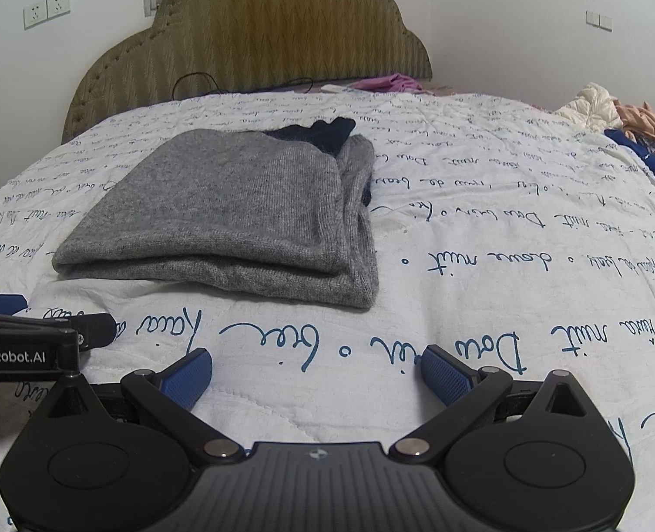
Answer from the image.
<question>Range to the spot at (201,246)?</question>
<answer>approximately 161 millimetres</answer>
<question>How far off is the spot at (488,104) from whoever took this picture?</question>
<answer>approximately 660 millimetres</answer>
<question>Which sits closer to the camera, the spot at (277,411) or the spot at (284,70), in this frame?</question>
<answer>the spot at (277,411)</answer>
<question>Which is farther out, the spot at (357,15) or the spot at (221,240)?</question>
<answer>the spot at (357,15)</answer>
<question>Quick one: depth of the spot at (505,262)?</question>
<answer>approximately 190 millimetres</answer>
